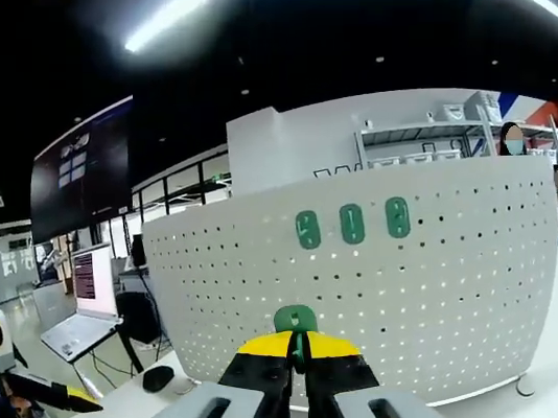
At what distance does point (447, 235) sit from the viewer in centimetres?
19.2

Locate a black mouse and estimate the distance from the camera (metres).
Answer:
(157,377), 0.356 metres

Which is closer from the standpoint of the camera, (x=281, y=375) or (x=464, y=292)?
(x=281, y=375)

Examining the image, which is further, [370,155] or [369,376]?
[370,155]

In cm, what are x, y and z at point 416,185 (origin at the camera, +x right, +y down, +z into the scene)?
(14.7, -2.9, 20.6)

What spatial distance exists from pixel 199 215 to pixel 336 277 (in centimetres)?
21.5

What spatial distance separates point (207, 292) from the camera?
321mm

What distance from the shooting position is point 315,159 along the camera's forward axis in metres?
2.740

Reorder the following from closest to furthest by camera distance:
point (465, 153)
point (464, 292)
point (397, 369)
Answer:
point (464, 292), point (397, 369), point (465, 153)

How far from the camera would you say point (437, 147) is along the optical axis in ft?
7.258

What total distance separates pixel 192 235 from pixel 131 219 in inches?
218.68

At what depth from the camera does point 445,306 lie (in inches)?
7.44

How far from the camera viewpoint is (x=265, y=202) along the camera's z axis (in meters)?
0.275

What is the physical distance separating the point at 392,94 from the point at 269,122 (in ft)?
5.577

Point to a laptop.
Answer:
(83, 304)

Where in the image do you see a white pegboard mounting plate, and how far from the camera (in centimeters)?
[388,275], 21.9 centimeters

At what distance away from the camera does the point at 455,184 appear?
7.37 inches

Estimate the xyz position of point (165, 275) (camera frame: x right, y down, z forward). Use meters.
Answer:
(-0.215, 0.119, 0.364)

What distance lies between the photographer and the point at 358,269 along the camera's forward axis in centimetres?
23.2

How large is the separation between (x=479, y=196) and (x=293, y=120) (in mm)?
2909
